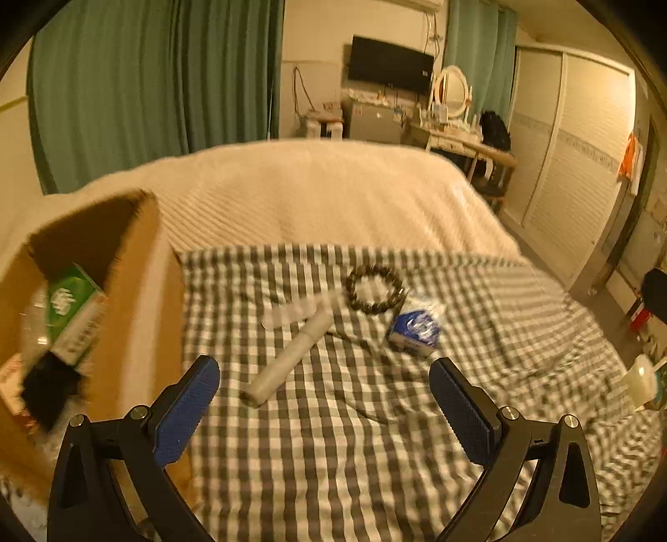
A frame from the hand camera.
**Could you work out the distance between the spot at (410, 444) and the white tube at pixel (290, 356), in cm? No need to be exact.**
13 cm

**how far away is the white tube at pixel (290, 356) from the camera in this shot
Report lengths in cm. No need to be exact.**
22 cm

**what's the real distance the spot at (386, 104) to the spot at (450, 259)
Report lengths in cm. No need to be exact.**
168 cm

